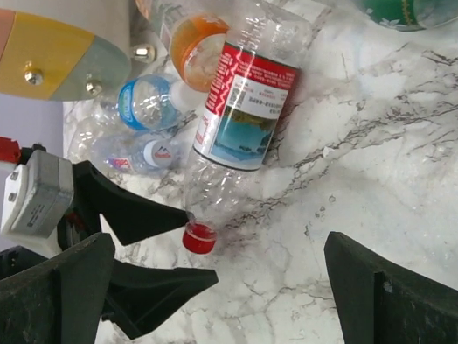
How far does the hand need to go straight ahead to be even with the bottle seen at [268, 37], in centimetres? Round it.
21

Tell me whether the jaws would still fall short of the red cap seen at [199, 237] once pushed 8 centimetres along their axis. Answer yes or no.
Yes

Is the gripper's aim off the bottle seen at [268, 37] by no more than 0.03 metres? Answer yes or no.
No

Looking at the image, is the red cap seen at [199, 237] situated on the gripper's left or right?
left

